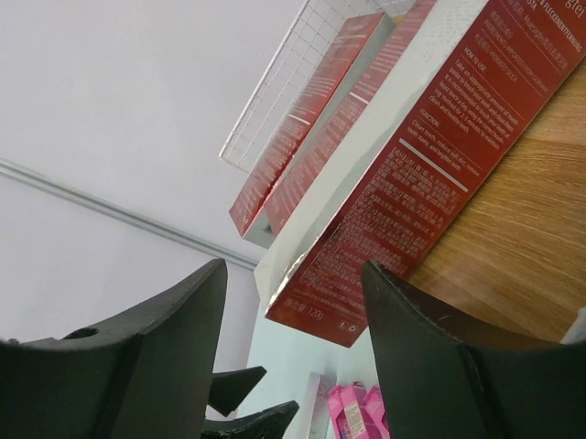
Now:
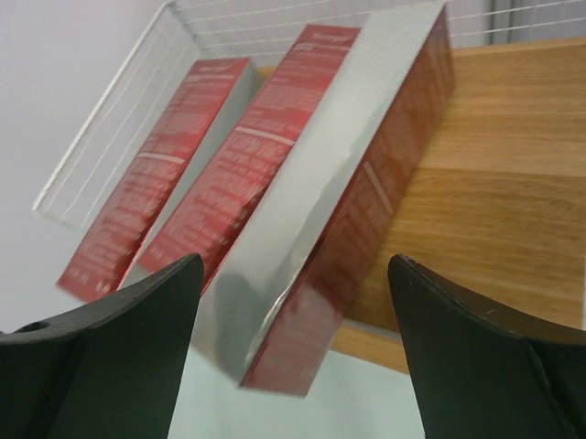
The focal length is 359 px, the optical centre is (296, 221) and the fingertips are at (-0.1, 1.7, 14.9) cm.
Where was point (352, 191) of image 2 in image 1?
[381, 169]
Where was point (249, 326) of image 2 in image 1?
[282, 274]
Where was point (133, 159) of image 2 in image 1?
[285, 117]
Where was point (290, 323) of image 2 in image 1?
[317, 279]
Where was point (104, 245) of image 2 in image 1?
[252, 188]
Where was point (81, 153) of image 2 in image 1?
[250, 115]
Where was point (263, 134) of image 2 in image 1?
[362, 100]
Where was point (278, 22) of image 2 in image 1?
out of view
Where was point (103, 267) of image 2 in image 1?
[248, 205]
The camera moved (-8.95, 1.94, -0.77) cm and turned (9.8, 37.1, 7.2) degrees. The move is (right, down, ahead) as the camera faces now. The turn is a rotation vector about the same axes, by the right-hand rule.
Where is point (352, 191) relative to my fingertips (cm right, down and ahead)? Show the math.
Match in image 1: (381, 169)
Lens distortion: small
With the camera's turn undone = (381, 169) rotated by (-9.8, -37.1, -7.2) degrees = (134, 236)
Disparity in x = 134 - 352 = -218 px
Pixels from centre = 134 - 296 = -162 px
Depth = (focal length * move right - pixels from centre * move ahead) / disparity = (359 * (-8.95) - (-162) * (-0.77)) / (-218) = (-3213.05 - 124.74) / (-218) = -3337.79 / (-218) = 15.3 cm
Right of the camera = (x - centre x) * depth / focal length = (352 - 296) * 15.3 / 359 = 2.4 cm
Down from the camera = (y - centre y) * depth / focal length = (191 - 221) * 15.3 / 359 = -1.3 cm
From the fingertips = (right, down, depth) - fingertips = (2.4, -1.3, 15.3) - (-0.1, 1.7, 14.9) = (2.5, -3.0, 0.4) cm
Between the fingers? no
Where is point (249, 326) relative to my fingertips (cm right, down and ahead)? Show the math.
Match in image 1: (282, 274)
Lens distortion: small
With the camera's turn undone = (282, 274) rotated by (-9.8, -37.1, -7.2) degrees = (9, 387)
Disparity in x = 9 - 249 = -240 px
Pixels from centre = 9 - 296 = -287 px
Depth = (focal length * move right - pixels from centre * move ahead) / disparity = (359 * (-8.95) - (-287) * (-0.77)) / (-240) = (-3213.05 - 220.99) / (-240) = -3434.04 / (-240) = 14.3 cm
Right of the camera = (x - centre x) * depth / focal length = (249 - 296) * 14.3 / 359 = -1.9 cm
Down from the camera = (y - centre y) * depth / focal length = (326 - 221) * 14.3 / 359 = 4.2 cm
From the fingertips = (right, down, depth) - fingertips = (-1.9, 4.2, 14.3) - (-0.1, 1.7, 14.9) = (-1.8, 2.5, -0.6) cm
Between the fingers? maybe
